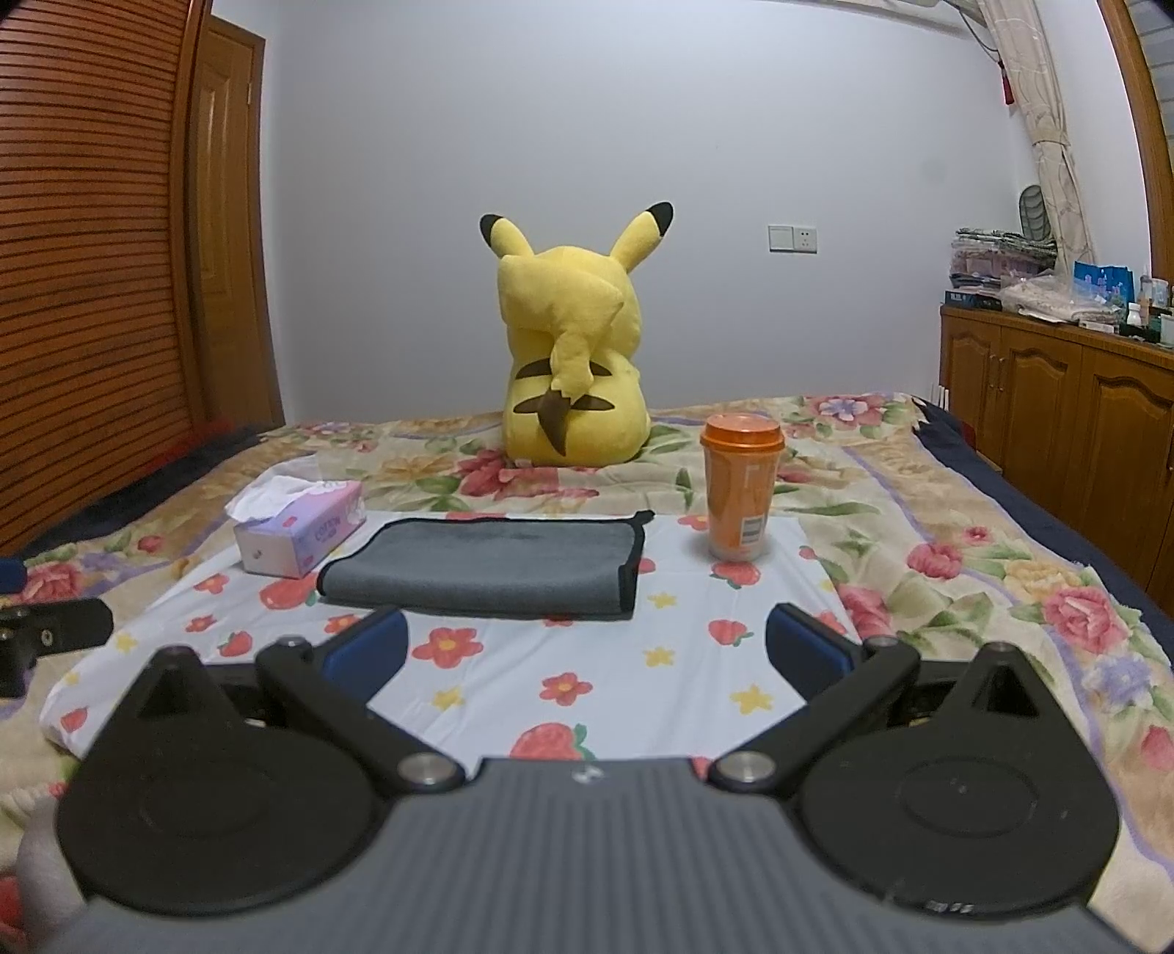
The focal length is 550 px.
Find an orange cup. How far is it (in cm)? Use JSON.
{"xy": [743, 445], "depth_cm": 47.1}
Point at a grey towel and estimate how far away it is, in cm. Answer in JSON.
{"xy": [470, 568], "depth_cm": 49.2}
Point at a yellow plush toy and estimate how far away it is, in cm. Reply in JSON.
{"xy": [577, 409], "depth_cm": 80.6}
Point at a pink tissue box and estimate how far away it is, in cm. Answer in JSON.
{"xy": [287, 544], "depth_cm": 49.3}
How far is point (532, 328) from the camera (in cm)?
79.5
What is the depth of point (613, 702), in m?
0.343
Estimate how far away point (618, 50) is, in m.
1.403
